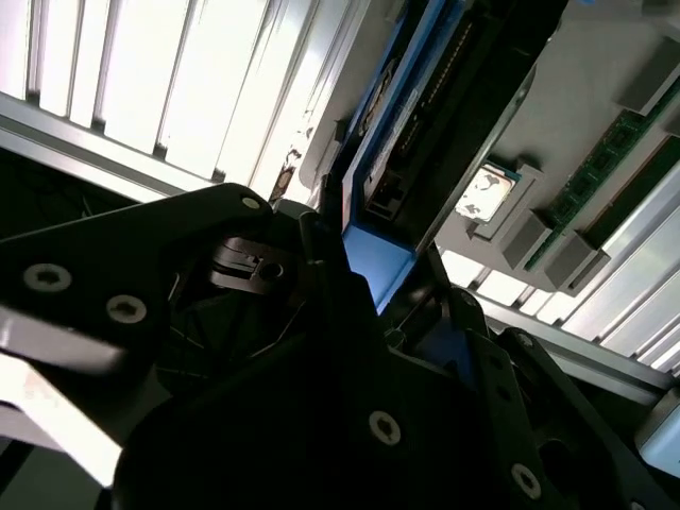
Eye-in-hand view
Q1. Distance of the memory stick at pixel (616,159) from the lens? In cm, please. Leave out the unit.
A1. 23.2

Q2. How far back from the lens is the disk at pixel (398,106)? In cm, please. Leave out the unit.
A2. 12.3

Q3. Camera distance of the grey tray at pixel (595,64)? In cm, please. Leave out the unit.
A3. 22.9

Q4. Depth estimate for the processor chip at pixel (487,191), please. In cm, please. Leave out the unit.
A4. 25.5

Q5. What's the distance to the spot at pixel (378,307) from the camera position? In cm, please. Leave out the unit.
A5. 12.8

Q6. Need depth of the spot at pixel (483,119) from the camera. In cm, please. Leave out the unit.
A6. 10.5

